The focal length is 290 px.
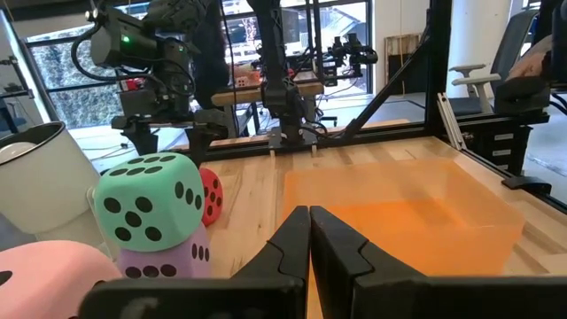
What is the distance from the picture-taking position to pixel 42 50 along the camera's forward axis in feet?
13.658

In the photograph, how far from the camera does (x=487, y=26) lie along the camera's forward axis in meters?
2.871

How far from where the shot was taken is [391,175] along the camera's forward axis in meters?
0.460

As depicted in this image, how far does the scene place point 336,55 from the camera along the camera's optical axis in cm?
214.4

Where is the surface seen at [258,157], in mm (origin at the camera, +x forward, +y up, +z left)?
(743, 14, 70)

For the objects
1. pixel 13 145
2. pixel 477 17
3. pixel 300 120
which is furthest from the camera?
pixel 477 17

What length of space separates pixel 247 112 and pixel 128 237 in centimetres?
264.6

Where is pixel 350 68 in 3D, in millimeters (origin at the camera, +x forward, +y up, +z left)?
(2017, 661, -458)

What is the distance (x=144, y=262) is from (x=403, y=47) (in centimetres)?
468.6

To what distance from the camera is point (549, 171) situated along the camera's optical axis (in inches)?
83.38

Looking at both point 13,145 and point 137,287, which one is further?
point 13,145

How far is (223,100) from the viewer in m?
2.040

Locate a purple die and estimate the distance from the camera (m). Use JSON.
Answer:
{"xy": [169, 258], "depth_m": 0.297}

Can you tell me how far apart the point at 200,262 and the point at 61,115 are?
5523 mm

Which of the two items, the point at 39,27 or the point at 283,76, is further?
the point at 39,27

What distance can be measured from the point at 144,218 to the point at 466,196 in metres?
0.400

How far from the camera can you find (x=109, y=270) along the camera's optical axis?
17.6 cm

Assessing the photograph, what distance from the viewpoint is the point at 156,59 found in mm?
419
